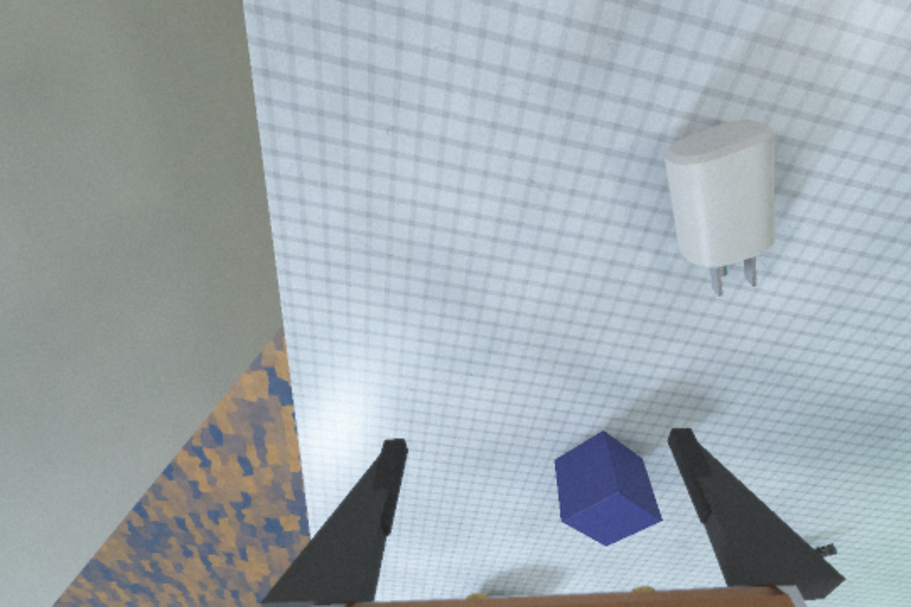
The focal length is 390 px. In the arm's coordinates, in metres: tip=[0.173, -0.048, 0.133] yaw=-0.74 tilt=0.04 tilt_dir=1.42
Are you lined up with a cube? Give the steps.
Cube: pixel (604, 491)
Going straight down, the gripper lands at: (529, 322)
Offset right in the picture: about 0.038 m
Offset up in the picture: about -0.085 m
Picture right, in the arm's axes = (cos(yaw), sin(yaw)) = (cos(-0.74), sin(-0.74)) = (0.738, -0.674)
Picture up, in the arm's axes = (-sin(yaw), cos(yaw)) = (0.674, 0.738)
Move = offset right * picture right + offset up * picture up = 0.038 * (0.738, -0.674) + (-0.085) * (0.674, 0.738) = (-0.029, -0.088) m
New position = tip + move = (0.173, -0.048) + (-0.029, -0.088) = (0.144, -0.136) m
Distance to move = sqrt((-0.029)^2 + (-0.088)^2) = 0.093 m
Lined up (within 0.02 m)? 0.093 >= 0.02, so no
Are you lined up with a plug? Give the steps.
Plug: pixel (724, 196)
Going straight down, the gripper lands at: (529, 322)
Offset right in the picture: about 0.062 m
Offset up in the picture: about 0.069 m
Picture right, in the arm's axes = (cos(yaw), sin(yaw)) = (cos(-0.74), sin(-0.74)) = (0.738, -0.674)
Picture up, in the arm's axes = (-sin(yaw), cos(yaw)) = (0.674, 0.738)
Move = offset right * picture right + offset up * picture up = 0.062 * (0.738, -0.674) + 0.069 * (0.674, 0.738) = (0.092, 0.009) m
New position = tip + move = (0.173, -0.048) + (0.092, 0.009) = (0.265, -0.039) m
Distance to move = sqrt(0.092^2 + 0.009^2) = 0.092 m
Lined up (within 0.02 m)? 0.092 >= 0.02, so no
